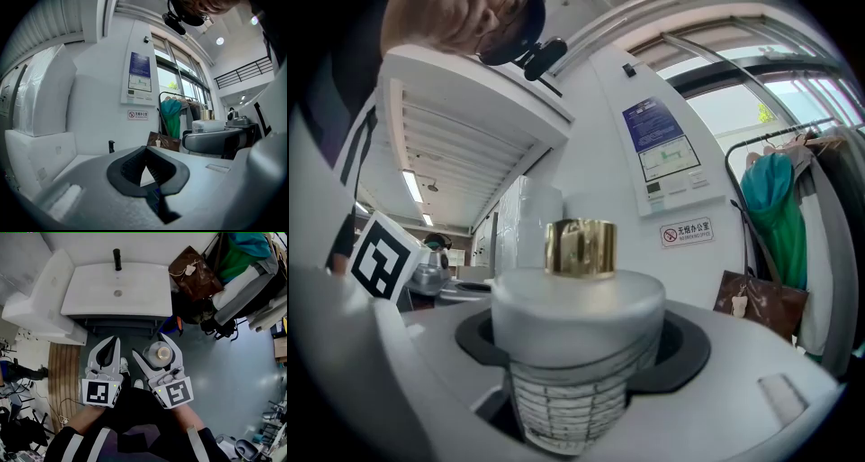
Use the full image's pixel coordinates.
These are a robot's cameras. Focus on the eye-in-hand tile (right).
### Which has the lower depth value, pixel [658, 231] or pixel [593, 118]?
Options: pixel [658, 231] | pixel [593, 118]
pixel [658, 231]

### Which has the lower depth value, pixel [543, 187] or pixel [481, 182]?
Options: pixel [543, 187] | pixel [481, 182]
pixel [543, 187]

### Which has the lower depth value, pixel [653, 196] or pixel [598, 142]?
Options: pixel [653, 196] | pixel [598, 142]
pixel [653, 196]

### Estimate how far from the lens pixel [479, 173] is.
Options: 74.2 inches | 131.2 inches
74.2 inches

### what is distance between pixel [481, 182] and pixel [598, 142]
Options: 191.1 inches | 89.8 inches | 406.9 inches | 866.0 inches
89.8 inches

